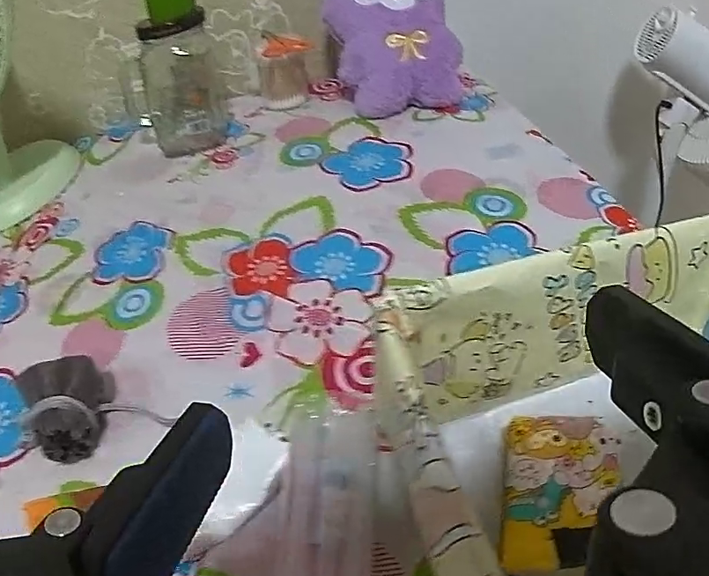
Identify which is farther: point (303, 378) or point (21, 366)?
point (21, 366)

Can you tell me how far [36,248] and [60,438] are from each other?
0.254 m

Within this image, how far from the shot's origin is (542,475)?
0.678ft

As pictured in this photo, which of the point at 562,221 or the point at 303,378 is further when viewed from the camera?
the point at 562,221

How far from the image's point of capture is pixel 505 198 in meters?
0.415

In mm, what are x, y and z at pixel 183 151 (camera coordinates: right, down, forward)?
(-178, -135, 524)

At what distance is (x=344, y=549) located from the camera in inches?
8.94

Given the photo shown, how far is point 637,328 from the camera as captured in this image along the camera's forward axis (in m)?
0.091

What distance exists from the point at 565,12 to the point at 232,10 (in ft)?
1.500

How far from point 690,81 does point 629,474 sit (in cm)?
59.9

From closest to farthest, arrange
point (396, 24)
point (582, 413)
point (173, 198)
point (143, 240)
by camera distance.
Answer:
point (582, 413) → point (143, 240) → point (173, 198) → point (396, 24)

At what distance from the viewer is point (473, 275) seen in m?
0.208

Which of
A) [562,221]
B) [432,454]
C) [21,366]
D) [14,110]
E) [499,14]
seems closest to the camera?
[432,454]

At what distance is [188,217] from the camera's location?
445 millimetres

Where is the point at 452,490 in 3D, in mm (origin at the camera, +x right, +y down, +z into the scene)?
(26, 57, 144)

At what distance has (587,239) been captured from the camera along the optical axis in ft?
1.208

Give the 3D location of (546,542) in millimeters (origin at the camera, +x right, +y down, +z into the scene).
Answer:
(71, 101, 186)

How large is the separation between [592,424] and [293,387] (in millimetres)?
162

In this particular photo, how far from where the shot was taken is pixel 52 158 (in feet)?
1.748

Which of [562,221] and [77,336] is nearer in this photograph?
[77,336]

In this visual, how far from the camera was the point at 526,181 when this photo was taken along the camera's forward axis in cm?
43.2

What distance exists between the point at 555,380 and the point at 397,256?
0.156 m

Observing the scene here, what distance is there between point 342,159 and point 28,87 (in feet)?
1.416
